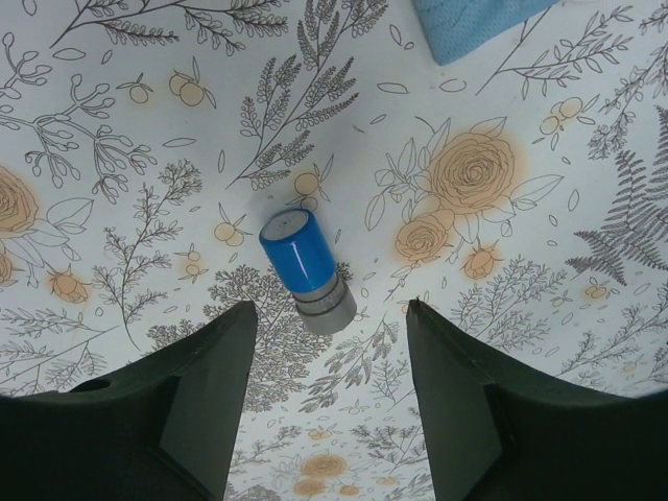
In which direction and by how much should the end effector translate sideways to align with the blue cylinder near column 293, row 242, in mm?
left: 16 millimetres
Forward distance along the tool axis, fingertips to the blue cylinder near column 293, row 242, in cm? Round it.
4 centimetres
